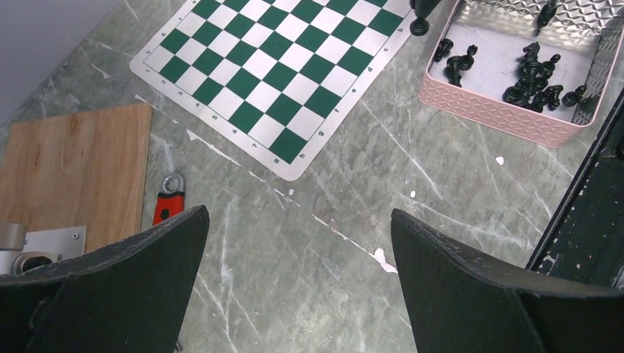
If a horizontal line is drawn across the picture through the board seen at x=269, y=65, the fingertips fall below it.
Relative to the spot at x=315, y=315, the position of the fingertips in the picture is higher.
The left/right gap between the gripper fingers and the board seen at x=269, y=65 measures 2.2 inches to the left.
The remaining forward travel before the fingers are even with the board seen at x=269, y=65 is 12.8 inches.
